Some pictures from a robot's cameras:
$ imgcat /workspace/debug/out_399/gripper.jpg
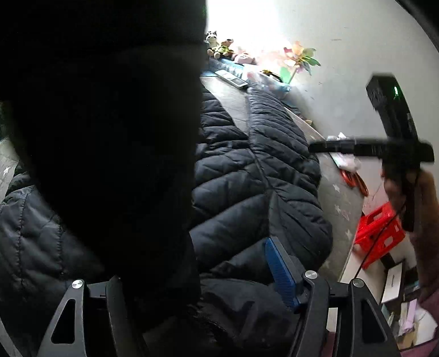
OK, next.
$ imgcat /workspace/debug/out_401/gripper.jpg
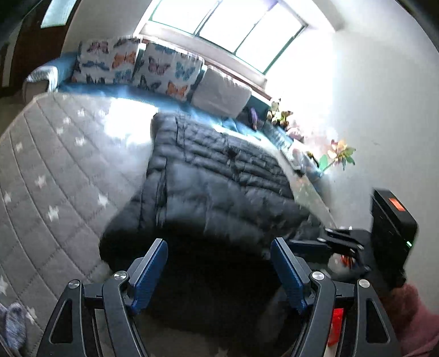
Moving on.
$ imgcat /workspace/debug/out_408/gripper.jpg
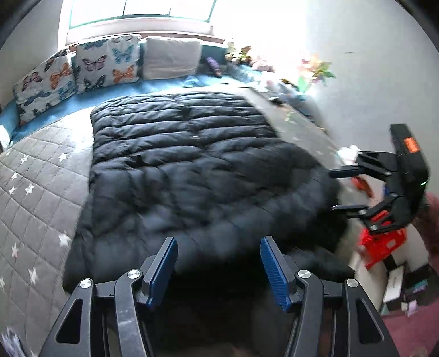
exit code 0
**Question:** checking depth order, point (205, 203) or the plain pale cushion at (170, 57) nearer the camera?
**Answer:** Point (205, 203) is nearer the lens.

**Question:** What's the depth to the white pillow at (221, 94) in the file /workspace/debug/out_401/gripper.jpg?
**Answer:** Looks like 1.802 m.

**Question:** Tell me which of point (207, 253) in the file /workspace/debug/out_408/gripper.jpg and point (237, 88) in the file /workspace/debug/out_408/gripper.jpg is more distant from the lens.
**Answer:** point (237, 88) in the file /workspace/debug/out_408/gripper.jpg

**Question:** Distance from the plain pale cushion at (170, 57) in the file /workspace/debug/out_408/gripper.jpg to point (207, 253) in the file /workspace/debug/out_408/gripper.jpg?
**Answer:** Estimated: 1.879 m.

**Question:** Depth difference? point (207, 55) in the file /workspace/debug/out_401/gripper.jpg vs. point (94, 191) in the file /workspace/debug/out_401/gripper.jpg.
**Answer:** Approximately 1.718 m.

